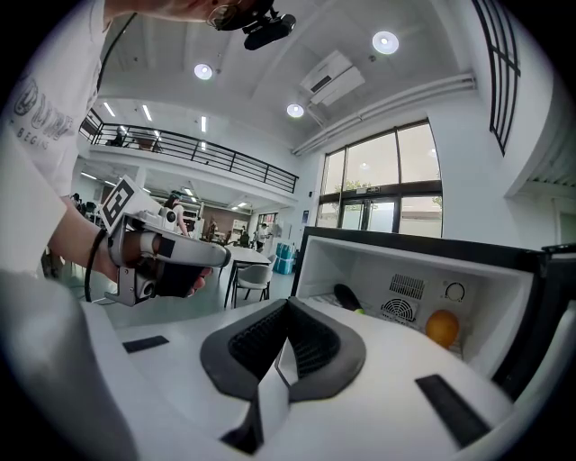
more remote of the eggplant located at (347,295) and point (192,122) ... point (192,122)
3D dist point (362,145) to the eggplant located at (347,295) ... 15.0 feet
point (274,226) depth (from camera) ... 18.0 feet
depth order point (249,202) vs point (314,232) - farther ... point (249,202)
point (297,122) depth (from camera) ... 13.0 feet
